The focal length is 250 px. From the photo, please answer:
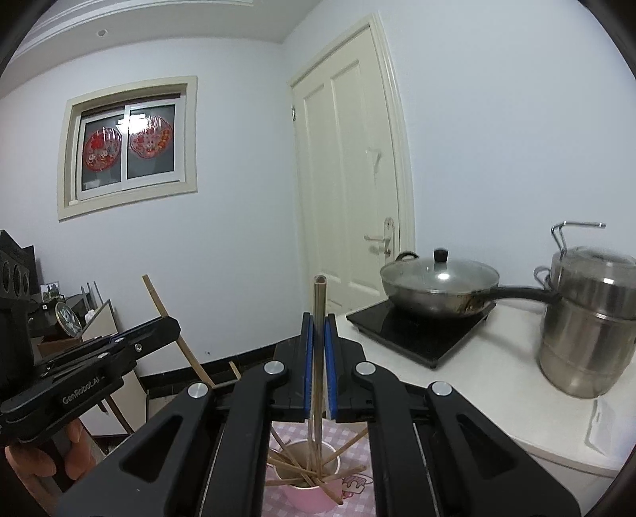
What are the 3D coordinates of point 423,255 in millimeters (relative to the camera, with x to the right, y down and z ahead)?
(413, -16, 888)

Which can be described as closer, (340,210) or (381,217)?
(381,217)

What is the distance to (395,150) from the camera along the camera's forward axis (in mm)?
885

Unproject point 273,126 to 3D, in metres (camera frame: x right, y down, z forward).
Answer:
(-0.304, -0.947, 1.551)

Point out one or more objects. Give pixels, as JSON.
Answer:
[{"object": "pink cup", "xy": [306, 495]}]

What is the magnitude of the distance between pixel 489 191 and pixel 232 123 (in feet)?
5.044

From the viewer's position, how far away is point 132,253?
1.219m

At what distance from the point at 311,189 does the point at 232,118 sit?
0.752 meters

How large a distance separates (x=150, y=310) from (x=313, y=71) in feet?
6.065

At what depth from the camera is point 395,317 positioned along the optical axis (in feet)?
1.920

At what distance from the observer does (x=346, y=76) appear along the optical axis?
1.011 meters

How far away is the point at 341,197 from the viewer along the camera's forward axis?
4.156 feet

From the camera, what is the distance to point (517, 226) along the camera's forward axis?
54.5cm

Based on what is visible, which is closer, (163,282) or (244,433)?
(244,433)

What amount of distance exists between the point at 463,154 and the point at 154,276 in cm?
170.4

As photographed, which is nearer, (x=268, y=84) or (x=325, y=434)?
(x=325, y=434)

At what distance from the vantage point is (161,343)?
13.4 centimetres

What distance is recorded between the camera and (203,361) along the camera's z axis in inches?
59.87
